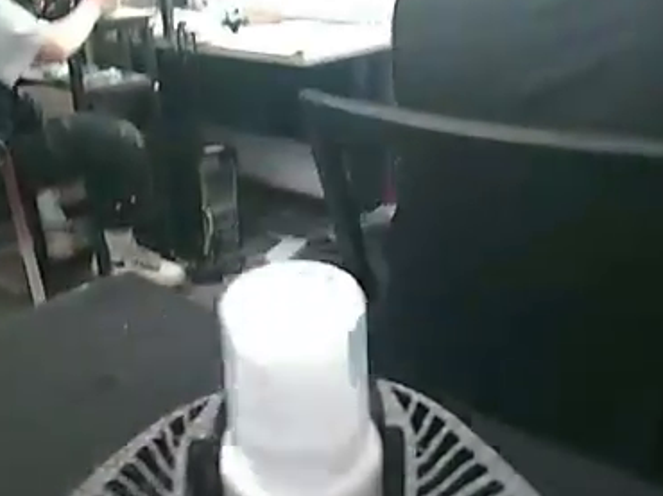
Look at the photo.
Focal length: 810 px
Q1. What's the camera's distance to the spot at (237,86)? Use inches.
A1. About 79.2 inches

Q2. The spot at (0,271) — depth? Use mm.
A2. About 2259 millimeters

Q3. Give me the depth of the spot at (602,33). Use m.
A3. About 0.627 meters

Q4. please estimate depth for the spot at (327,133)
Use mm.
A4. About 752 millimeters

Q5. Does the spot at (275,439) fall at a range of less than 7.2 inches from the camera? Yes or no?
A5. Yes

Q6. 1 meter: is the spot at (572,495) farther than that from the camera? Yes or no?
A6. No

